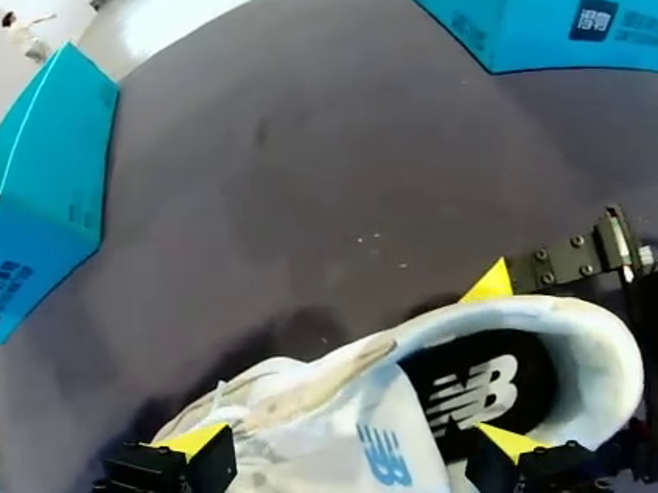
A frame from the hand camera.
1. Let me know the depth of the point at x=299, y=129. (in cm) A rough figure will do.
27cm.
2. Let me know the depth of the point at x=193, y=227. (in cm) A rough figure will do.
26cm.
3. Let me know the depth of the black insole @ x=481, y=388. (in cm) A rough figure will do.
14cm.
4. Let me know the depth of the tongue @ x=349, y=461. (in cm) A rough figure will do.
10cm.
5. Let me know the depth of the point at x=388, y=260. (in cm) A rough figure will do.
21cm.
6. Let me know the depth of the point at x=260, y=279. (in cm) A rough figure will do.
23cm.
